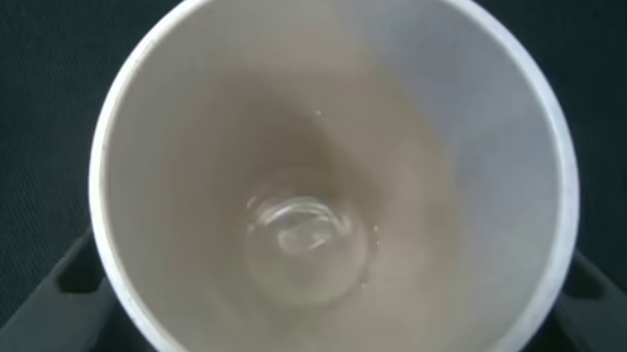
Which of the two, the spot at <4, 241> or the spot at <582, 113>, is further from the camera?
[a] the spot at <582, 113>
[b] the spot at <4, 241>
a
Quick sanity check: the spot at <88, 118> more than 10 cm out from the camera?
[a] Yes
[b] No
a
How long would a straight line from the spot at <530, 33> to the spot at <88, 118> be?
[a] 5.1 cm
[b] 44.6 cm
[c] 10.5 cm
[d] 21.6 cm
d
How far would I have to move to get from the spot at <582, 113> to the spot at <90, 17> in a straight line?
[a] 24.0 cm
[b] 47.1 cm
a
Please estimate how far the spot at <4, 241> lies from the spot at <29, 58>.
[a] 8.9 cm
[b] 15.0 cm
a
please estimate depth for the spot at <527, 28>
[a] 45.5 cm
[b] 9.8 cm
[c] 4.6 cm
[d] 21.1 cm
d
If I'm looking through this camera, how far away is the spot at <90, 17>?
[a] 64.1 cm
[b] 19.9 cm
[c] 114.9 cm
[d] 35.7 cm
b
Along the viewing direction, how far away is the spot at <530, 33>?
[a] 48.9 cm
[b] 32.1 cm
[c] 21.1 cm
[d] 74.5 cm
c
